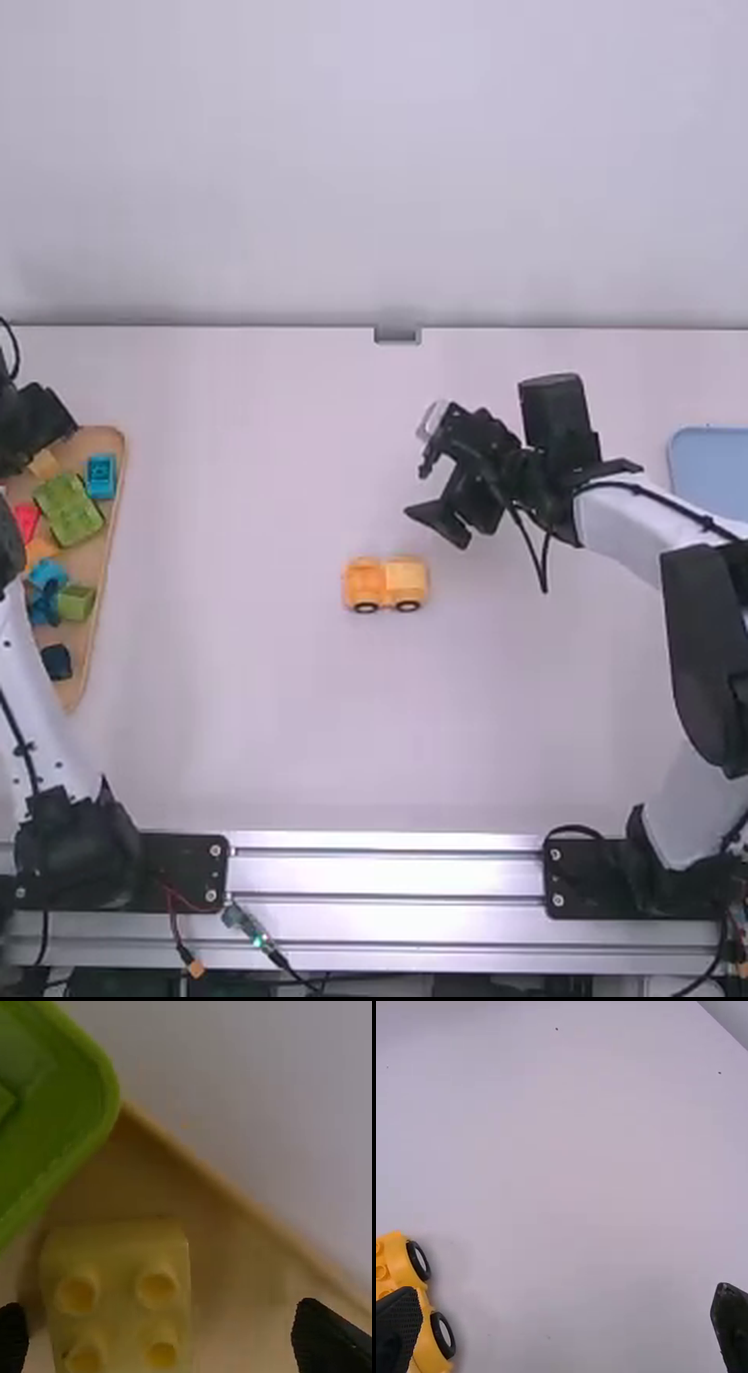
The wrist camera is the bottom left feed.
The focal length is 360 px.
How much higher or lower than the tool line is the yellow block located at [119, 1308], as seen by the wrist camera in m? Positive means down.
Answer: -0.014
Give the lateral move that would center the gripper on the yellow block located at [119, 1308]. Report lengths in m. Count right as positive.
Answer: -0.009
